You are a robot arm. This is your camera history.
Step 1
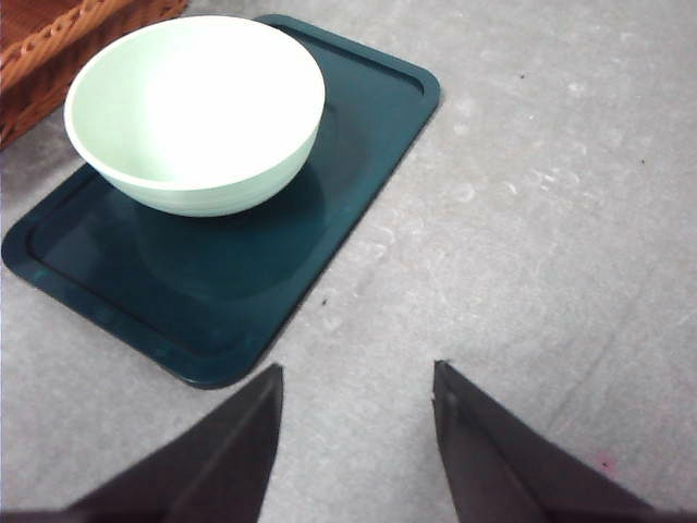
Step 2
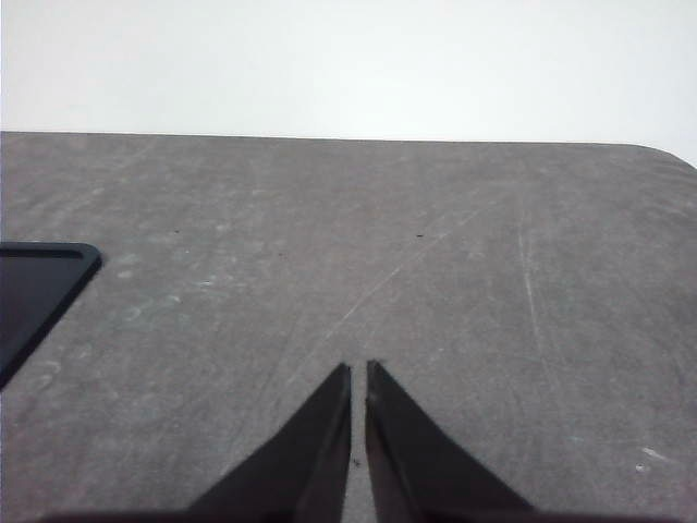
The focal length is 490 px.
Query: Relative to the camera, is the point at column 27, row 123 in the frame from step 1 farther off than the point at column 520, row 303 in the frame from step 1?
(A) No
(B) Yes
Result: B
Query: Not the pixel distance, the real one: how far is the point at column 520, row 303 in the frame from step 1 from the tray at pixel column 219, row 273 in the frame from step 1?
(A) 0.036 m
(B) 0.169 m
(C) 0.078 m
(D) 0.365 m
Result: B
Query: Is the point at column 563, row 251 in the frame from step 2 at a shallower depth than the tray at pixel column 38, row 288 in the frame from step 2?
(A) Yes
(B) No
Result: B
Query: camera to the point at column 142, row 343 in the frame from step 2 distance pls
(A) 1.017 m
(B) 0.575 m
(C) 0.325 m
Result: C
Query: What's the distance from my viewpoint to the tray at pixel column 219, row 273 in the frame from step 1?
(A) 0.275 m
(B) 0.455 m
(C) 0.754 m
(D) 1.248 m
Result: A
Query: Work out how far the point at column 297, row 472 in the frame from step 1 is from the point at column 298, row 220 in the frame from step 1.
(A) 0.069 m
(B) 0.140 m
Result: B
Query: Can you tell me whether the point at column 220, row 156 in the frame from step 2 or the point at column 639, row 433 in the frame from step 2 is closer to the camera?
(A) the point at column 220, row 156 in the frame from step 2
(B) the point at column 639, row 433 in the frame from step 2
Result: B
